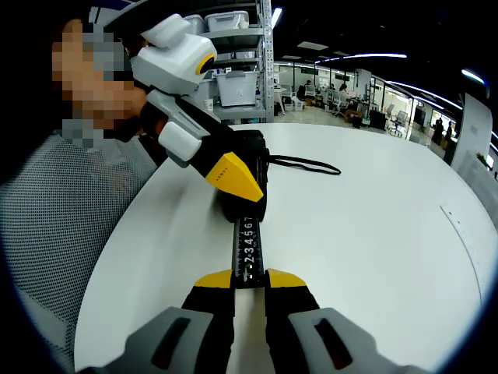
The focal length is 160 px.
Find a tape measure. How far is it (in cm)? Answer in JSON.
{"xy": [247, 268], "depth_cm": 11.8}
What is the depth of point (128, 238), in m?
0.158
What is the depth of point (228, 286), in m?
0.082
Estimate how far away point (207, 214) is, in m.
0.191
